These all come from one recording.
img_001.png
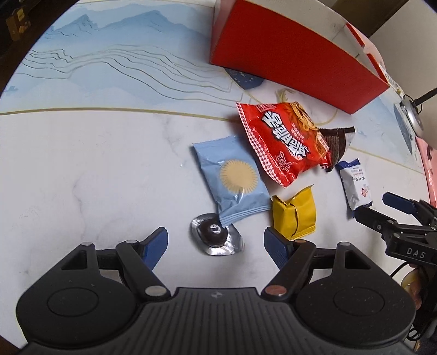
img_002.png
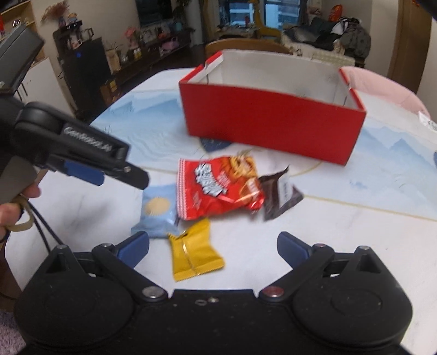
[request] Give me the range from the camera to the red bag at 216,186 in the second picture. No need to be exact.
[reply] ~247 mm.
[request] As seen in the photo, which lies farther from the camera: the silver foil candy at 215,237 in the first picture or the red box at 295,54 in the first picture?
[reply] The red box.
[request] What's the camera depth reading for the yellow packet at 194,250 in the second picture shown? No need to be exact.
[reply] ~204 mm.
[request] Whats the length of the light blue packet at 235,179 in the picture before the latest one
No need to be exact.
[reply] ~82 mm.
